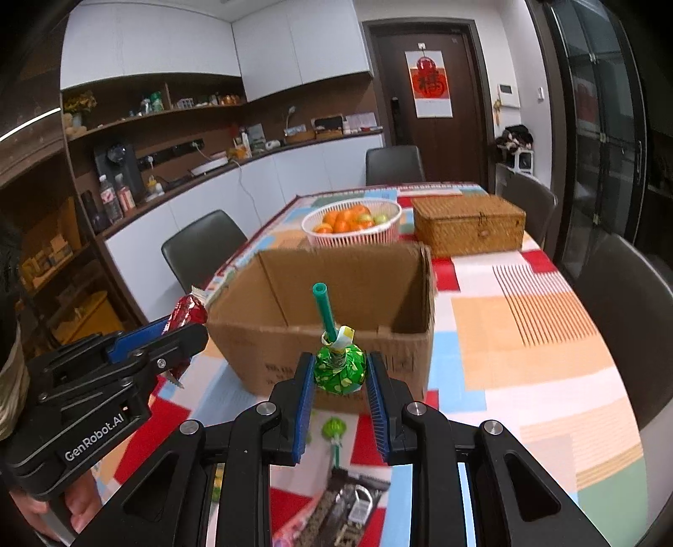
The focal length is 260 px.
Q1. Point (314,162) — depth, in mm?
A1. Around 1883 mm.

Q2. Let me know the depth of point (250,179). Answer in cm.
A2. 161.8 cm.

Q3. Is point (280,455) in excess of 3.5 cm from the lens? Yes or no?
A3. Yes

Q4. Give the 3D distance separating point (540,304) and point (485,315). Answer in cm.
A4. 12.1 cm

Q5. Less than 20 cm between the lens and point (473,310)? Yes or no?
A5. No

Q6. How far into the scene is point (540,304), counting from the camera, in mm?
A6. Estimated at 362 mm.

